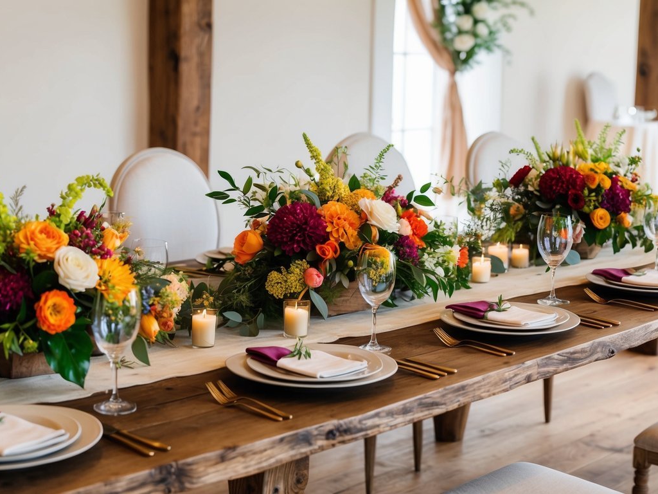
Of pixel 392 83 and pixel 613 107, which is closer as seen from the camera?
pixel 392 83

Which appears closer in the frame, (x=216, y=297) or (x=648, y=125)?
(x=216, y=297)

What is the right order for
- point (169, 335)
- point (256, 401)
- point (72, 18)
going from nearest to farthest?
point (256, 401), point (169, 335), point (72, 18)

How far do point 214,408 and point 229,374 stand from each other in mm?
168

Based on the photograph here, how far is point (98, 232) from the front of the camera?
1.42 metres

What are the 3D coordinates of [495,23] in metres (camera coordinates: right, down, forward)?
(1.11, -1.49, 6.11)

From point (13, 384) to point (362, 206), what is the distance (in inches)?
28.1

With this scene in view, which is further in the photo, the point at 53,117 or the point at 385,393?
the point at 53,117

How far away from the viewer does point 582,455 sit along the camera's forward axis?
2.78 metres

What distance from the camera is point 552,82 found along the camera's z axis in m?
6.86

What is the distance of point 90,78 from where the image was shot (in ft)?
12.4

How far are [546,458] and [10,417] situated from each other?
2004 mm

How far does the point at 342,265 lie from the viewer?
1.72 m

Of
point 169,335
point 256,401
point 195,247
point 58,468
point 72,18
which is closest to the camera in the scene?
point 58,468

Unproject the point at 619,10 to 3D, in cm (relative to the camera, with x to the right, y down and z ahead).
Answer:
(237, -193, 753)

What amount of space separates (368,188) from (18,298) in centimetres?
81

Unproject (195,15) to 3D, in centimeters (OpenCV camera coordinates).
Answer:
(-56, -97, 382)

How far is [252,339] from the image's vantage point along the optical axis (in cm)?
162

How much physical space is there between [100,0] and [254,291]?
243 centimetres

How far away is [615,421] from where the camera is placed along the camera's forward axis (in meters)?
3.08

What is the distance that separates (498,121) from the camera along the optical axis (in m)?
6.41

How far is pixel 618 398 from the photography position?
3.32 metres

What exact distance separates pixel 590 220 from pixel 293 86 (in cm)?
248
